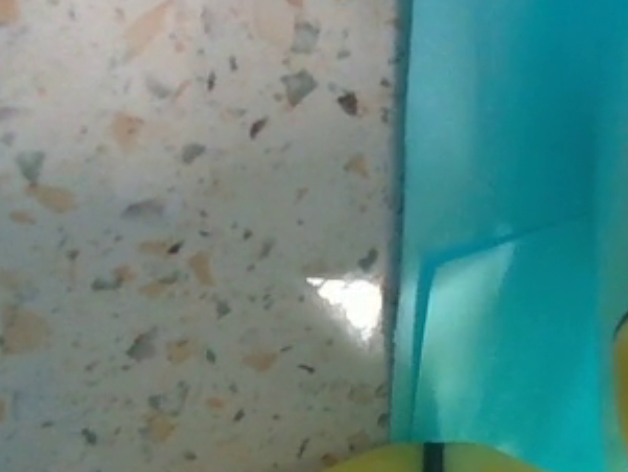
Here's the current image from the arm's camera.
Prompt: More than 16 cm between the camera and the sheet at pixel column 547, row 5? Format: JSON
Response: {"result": false}

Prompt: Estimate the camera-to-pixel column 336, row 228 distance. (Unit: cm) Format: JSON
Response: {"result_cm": 8}

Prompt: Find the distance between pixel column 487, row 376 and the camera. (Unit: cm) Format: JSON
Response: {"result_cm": 9}

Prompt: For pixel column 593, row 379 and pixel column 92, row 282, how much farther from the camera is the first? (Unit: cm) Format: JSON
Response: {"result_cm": 3}

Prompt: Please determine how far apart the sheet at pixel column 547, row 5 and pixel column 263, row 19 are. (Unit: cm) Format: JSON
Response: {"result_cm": 3}

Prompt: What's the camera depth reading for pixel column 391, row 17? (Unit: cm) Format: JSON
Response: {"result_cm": 8}

